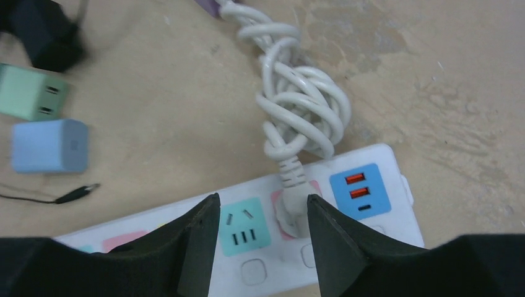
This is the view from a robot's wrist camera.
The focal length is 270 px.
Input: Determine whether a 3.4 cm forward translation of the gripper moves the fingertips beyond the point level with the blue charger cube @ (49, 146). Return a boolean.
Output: False
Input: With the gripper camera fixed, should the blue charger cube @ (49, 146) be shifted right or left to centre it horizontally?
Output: Right.
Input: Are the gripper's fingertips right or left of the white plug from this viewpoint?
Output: Left.
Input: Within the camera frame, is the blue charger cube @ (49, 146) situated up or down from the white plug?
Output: Up.
